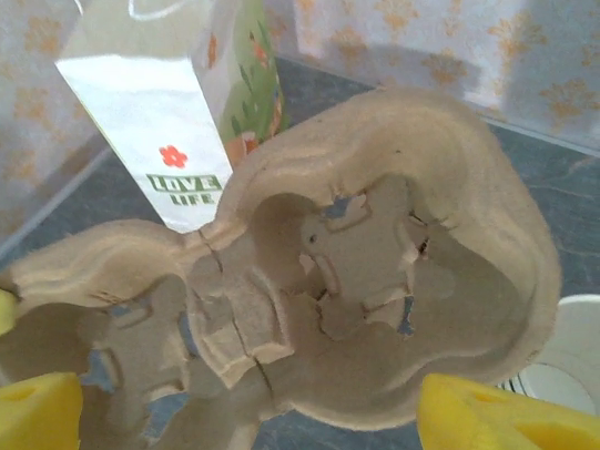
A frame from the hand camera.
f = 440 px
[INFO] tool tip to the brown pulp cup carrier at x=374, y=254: 4.2 in
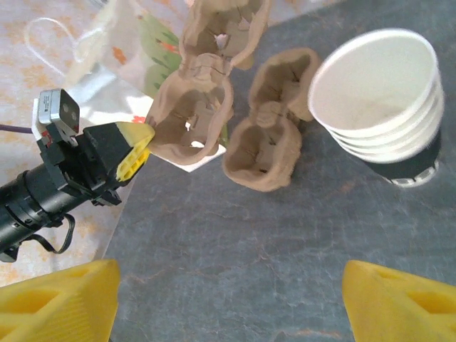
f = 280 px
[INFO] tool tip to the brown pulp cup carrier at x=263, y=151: 13.5 in
